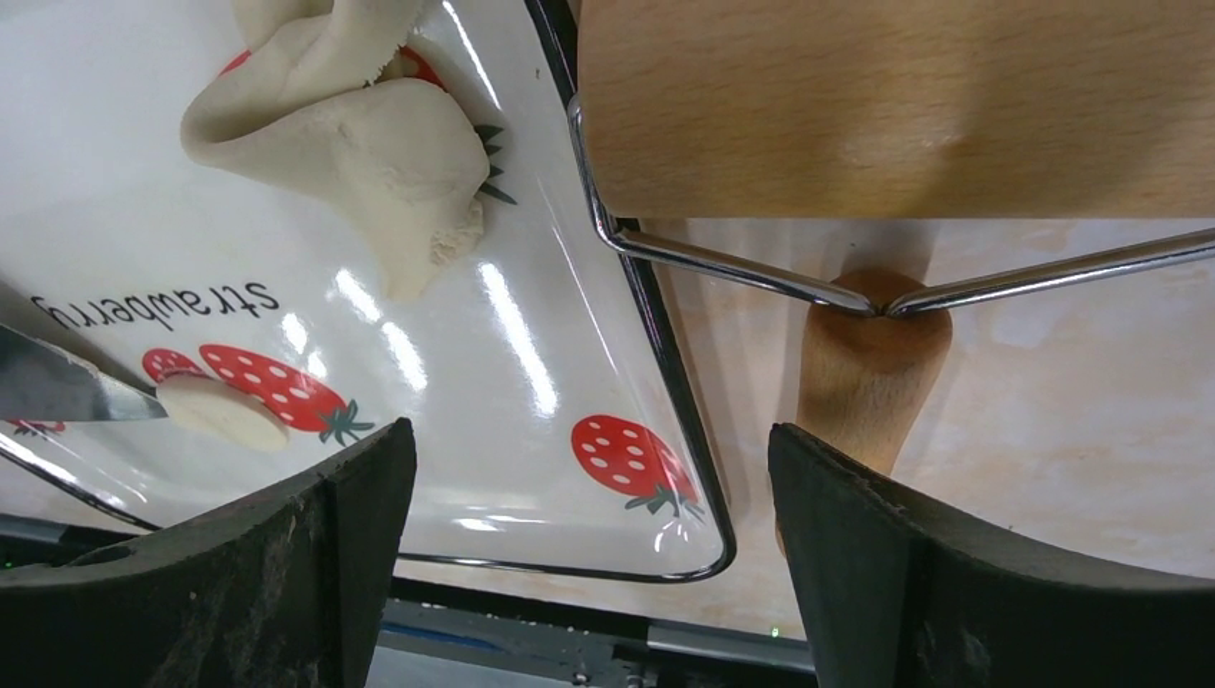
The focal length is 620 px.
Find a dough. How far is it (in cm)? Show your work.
Location: (212, 409)
Edges: (157, 391), (287, 431)
Size in pixels = √((287 - 157)² + (431 - 391)²) = 136 px
True size ≈ 5.1 cm
Distance from the camera = focal length × true size / size in pixels = 620 × 5.1 / 136 = 23.2 cm
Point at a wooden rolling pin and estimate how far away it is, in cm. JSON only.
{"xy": [778, 108], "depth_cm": 7.6}
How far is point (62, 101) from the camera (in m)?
0.15
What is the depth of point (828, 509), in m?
0.11
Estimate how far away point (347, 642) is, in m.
0.11
